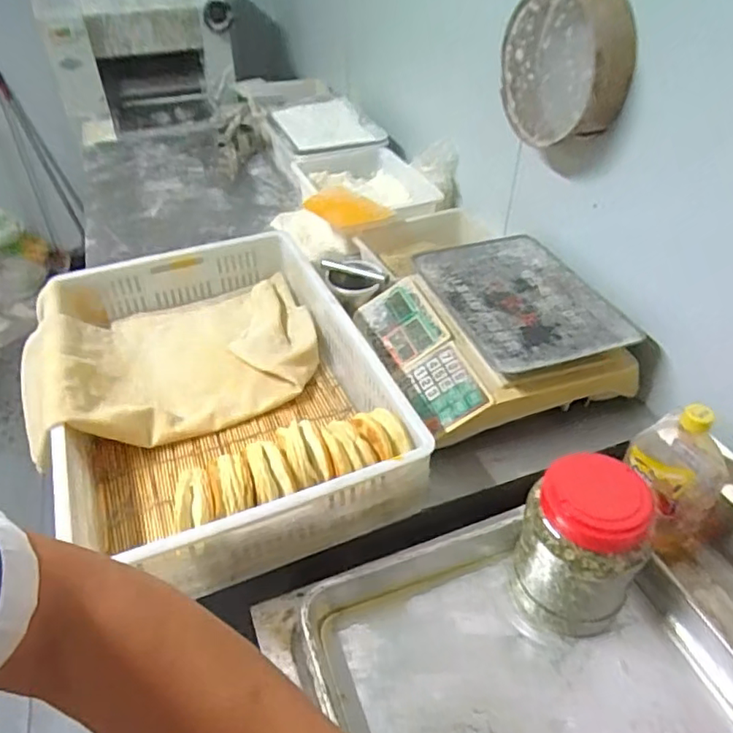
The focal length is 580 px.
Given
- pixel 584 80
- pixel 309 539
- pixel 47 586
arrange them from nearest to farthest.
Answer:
pixel 47 586, pixel 309 539, pixel 584 80

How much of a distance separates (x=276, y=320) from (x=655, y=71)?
100.0 cm

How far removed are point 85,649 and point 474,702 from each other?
0.438 metres

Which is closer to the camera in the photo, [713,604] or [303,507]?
[303,507]

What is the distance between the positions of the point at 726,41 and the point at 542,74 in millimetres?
491

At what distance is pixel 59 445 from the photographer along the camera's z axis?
0.720 metres

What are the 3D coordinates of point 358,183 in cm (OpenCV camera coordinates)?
(-2.4, -58.1, 184.1)

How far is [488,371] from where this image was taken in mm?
839

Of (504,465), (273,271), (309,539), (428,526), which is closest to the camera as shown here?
(309,539)

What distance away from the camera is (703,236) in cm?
163.0

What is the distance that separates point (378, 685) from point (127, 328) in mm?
754

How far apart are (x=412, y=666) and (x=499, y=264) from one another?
736 millimetres

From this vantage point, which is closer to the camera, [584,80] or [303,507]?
[303,507]

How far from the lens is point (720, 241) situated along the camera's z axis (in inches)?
62.40

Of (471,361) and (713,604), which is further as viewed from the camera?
(471,361)

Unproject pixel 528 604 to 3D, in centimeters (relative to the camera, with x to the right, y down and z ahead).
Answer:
(19.0, 28.0, 68.3)

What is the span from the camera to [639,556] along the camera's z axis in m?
0.590

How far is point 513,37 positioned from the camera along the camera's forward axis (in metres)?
1.229

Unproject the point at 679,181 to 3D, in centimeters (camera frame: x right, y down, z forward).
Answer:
(84.9, -50.2, 157.3)

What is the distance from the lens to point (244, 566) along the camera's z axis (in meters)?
0.663

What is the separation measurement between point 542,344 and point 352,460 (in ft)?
1.203

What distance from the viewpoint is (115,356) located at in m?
0.961

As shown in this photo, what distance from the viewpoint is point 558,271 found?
1.067 meters
